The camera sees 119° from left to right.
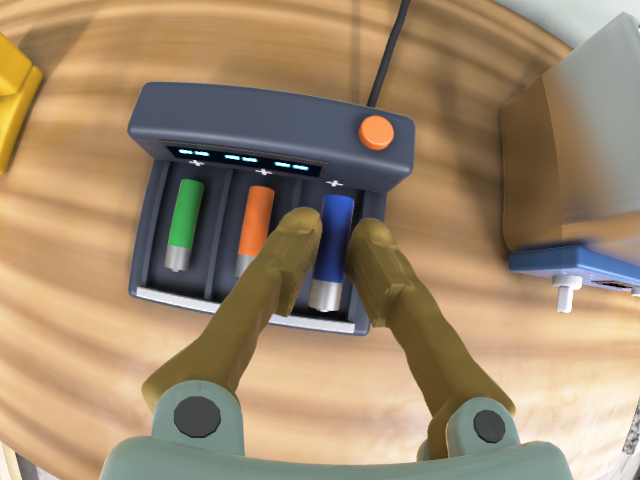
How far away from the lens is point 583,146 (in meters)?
0.128

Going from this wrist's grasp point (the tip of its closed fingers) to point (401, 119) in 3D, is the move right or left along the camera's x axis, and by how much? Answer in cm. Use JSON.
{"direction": "right", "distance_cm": 3.5}

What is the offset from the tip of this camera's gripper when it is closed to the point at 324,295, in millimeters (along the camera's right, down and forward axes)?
(-4, 23, -7)

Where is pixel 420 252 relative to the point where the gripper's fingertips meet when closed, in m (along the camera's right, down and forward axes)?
(0.062, 0.008, 0.064)

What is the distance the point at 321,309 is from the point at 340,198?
4.9 centimetres

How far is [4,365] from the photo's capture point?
15.0cm

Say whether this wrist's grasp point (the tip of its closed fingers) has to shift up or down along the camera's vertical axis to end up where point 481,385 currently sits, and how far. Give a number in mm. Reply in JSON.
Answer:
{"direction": "down", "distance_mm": 38}

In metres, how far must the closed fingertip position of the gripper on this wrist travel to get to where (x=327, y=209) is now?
0.015

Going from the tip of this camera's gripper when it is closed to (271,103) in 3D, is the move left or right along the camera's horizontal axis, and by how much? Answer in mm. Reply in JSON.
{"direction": "left", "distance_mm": 29}

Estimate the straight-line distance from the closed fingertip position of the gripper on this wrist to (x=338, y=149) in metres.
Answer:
0.043

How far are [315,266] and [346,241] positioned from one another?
0.68 inches

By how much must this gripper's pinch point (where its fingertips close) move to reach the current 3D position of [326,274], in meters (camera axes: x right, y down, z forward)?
(-0.003, 0.014, -0.007)

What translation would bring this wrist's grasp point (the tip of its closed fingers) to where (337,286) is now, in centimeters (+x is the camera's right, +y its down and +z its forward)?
(0.2, 1.9, -0.6)

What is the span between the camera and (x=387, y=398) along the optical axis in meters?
0.186

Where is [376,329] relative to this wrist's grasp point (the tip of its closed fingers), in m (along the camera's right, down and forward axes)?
(0.031, 0.057, 0.055)

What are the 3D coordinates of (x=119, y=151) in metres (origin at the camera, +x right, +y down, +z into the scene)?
(-0.145, -0.064, 0.184)

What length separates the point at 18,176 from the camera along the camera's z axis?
170mm

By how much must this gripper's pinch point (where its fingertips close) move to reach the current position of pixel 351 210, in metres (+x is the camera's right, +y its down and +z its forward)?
(0.008, -0.014, -0.002)

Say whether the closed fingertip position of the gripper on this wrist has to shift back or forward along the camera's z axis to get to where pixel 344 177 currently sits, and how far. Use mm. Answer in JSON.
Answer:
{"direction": "forward", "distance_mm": 23}
